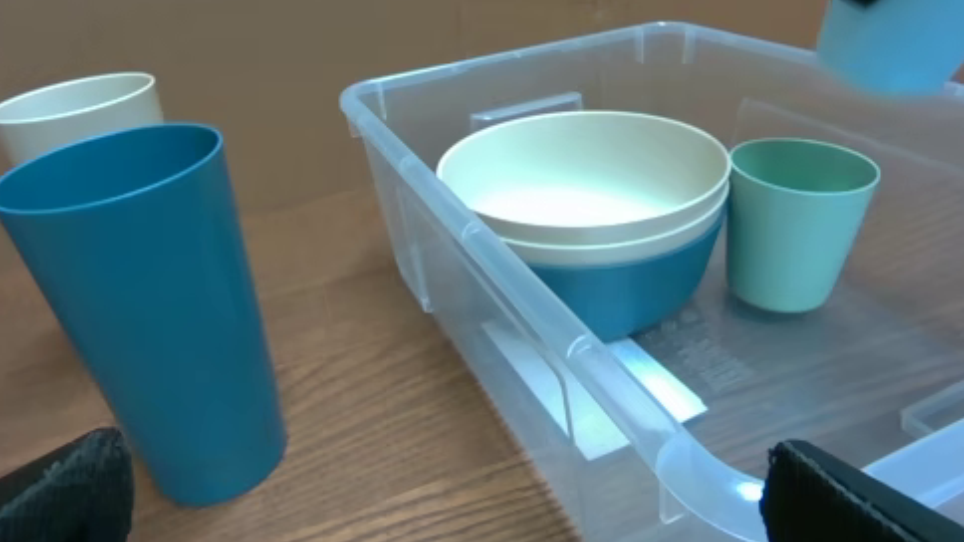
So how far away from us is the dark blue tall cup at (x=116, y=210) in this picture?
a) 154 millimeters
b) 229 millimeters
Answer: b
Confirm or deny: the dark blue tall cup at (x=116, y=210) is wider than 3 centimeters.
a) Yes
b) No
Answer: a
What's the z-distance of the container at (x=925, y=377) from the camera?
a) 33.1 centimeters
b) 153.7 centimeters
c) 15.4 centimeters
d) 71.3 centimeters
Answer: a
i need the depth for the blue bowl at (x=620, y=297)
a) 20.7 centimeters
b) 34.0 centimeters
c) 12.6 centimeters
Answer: b
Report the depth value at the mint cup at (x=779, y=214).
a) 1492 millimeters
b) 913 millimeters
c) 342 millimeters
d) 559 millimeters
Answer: c
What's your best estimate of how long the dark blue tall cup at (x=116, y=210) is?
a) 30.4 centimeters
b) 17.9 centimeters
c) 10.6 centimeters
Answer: b
